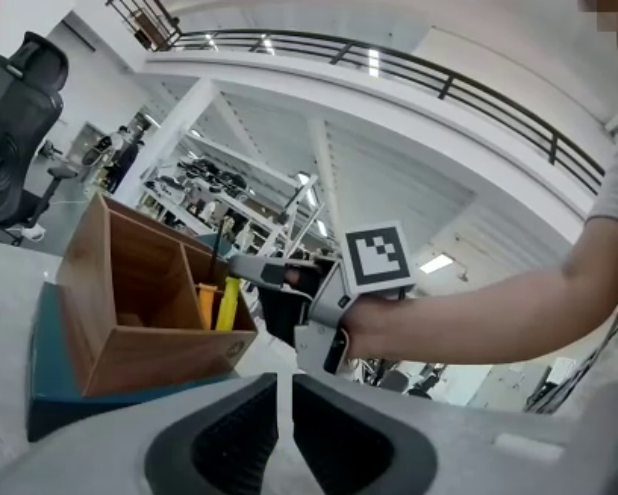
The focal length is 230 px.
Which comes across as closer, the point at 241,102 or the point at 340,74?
the point at 340,74

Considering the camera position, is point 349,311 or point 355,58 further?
point 355,58

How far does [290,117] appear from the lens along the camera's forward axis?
3.123 m

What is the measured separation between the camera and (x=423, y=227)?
3507 mm

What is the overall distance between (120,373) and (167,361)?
4.2 cm

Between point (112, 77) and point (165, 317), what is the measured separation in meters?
5.755

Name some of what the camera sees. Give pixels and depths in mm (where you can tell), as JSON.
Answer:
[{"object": "screwdriver", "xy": [226, 305], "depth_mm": 236}, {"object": "container", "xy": [149, 324]}]

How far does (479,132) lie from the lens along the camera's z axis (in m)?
1.620

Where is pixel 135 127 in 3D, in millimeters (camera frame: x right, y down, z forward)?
(-3842, -2812, 4022)

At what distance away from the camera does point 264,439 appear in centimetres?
8.2

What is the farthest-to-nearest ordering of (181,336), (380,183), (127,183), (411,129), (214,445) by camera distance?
(380,183)
(127,183)
(411,129)
(181,336)
(214,445)

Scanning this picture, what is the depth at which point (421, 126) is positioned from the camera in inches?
71.07

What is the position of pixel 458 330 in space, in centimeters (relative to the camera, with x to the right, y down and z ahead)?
(12.8, 6.9, 17.1)

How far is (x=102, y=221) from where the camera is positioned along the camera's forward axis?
14.8 cm

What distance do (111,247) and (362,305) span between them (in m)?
0.249

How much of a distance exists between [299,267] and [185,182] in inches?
104.66

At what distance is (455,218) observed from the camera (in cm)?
275.5

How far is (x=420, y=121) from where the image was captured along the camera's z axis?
5.960ft
